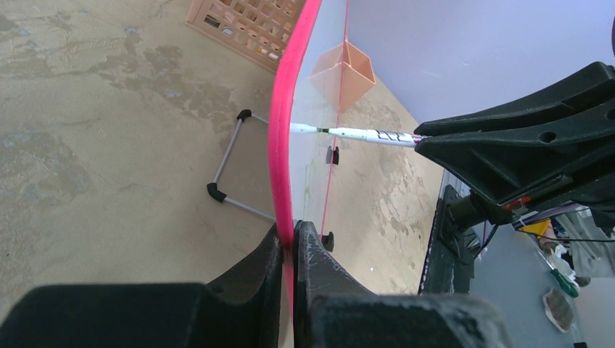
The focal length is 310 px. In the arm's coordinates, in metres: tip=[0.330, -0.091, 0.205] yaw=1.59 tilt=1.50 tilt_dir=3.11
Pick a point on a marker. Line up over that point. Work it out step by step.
Marker: at (381, 137)
Where the gripper would land: (176, 315)
Gap right in the image ≈ 0.071 m
Gap up in the image ≈ 0.100 m
Image right, in the arm's axes = (cos(yaw), sin(yaw)) = (cos(1.59), sin(1.59)) = (-0.019, 1.000)
Image up, in the arm's axes = (-sin(yaw), cos(yaw)) = (-1.000, -0.019)
Move = gap right × image right + gap up × image up = 0.071 × (-0.019, 1.000) + 0.100 × (-1.000, -0.019) = (-0.101, 0.069) m
New position = tip + move = (0.330, -0.091) + (-0.101, 0.069) = (0.229, -0.022) m
Distance to move = √((-0.101)² + 0.069²) = 0.122 m
Lined up already (within 0.02 m)? 0.122 ≥ 0.02, so no
